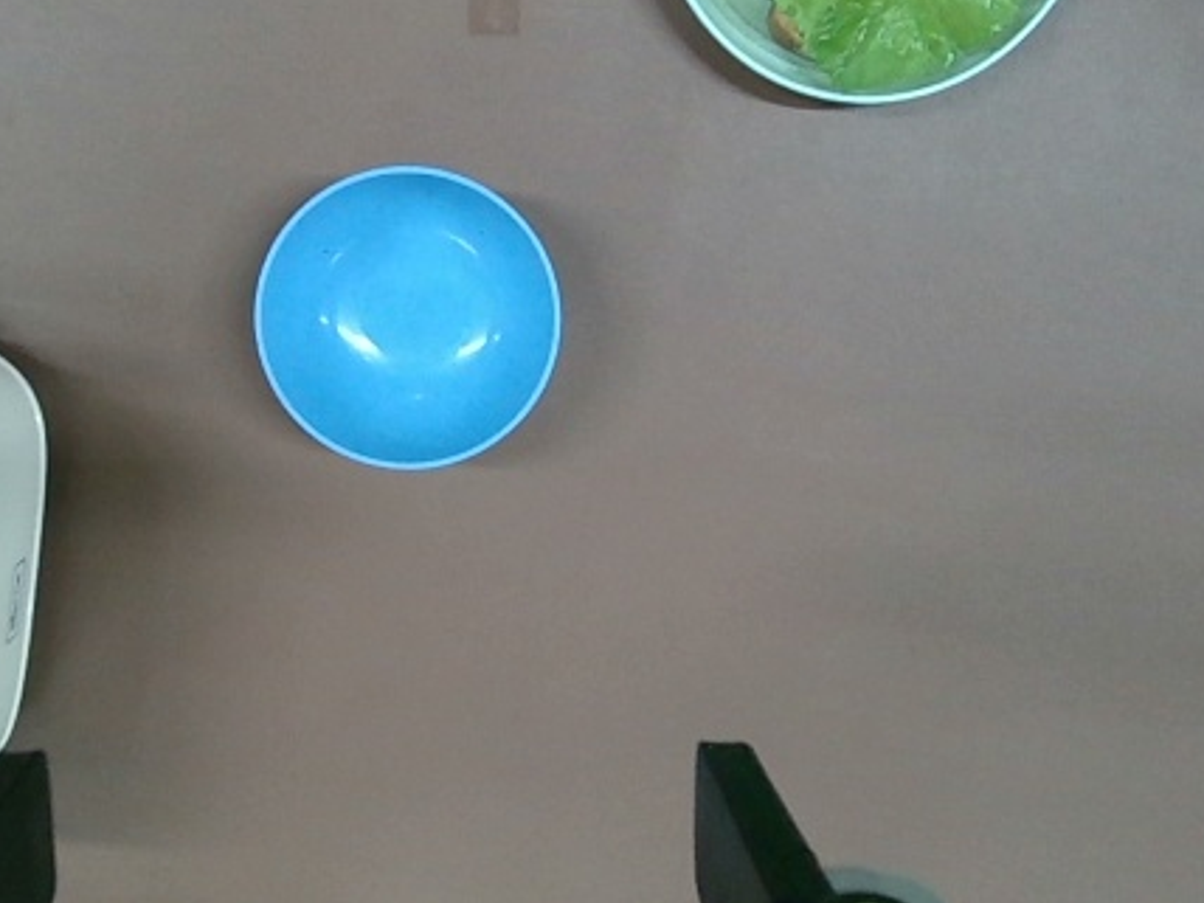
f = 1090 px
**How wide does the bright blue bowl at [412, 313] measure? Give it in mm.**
About 135 mm.

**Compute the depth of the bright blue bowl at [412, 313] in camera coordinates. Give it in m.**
It's about 0.517 m away.

